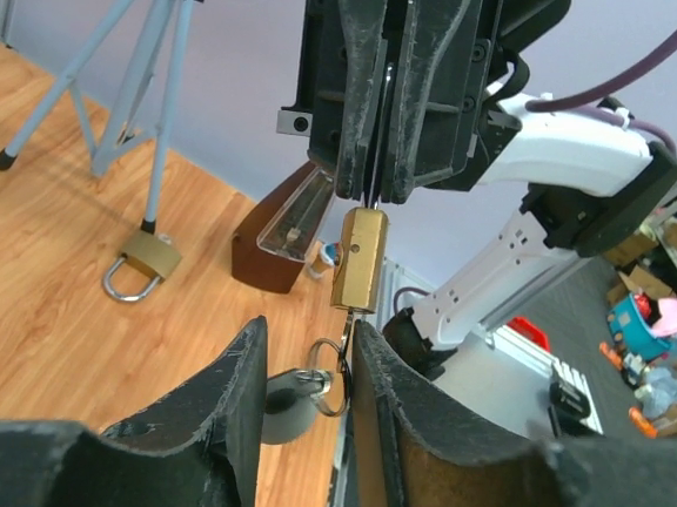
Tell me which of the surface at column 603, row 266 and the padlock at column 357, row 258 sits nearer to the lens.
The padlock at column 357, row 258.

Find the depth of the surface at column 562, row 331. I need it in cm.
328.4 cm.

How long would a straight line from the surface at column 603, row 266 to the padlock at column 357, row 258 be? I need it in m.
5.208 m.

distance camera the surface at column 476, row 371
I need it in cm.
91.3 cm.

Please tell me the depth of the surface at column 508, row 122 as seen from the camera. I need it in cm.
33.6 cm.

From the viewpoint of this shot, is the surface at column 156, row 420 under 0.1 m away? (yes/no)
Yes.

